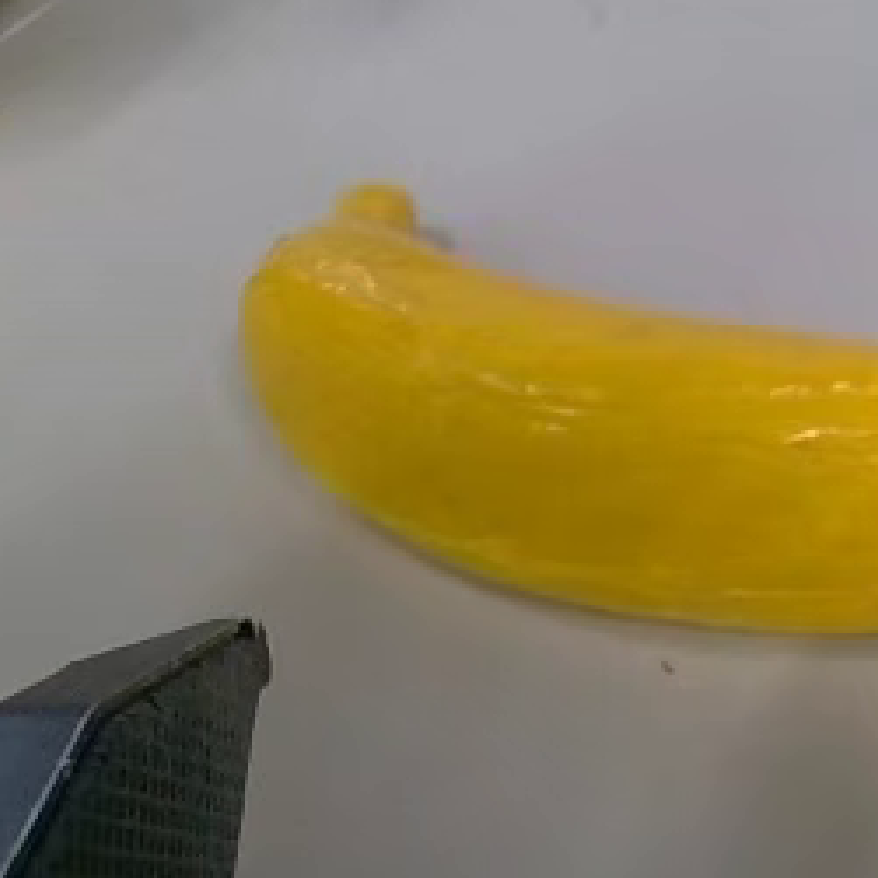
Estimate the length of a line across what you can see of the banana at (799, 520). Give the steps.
True span ≈ 3.2 cm
Endpoints: (776, 629), (837, 342)
Span in the image = √((837 − 776)² + (629 − 342)²) = 293 px
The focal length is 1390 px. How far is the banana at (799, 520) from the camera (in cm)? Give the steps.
Distance from the camera = focal length × true span / span in the image = 1390 × 3.2 / 293 = 15.2 cm
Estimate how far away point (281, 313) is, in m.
0.170
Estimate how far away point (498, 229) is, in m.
0.209
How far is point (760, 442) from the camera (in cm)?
14.7
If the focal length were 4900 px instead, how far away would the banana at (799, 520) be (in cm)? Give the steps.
Distance from the camera = focal length × true span / span in the image = 4900 × 3.2 / 293 = 53.5 cm
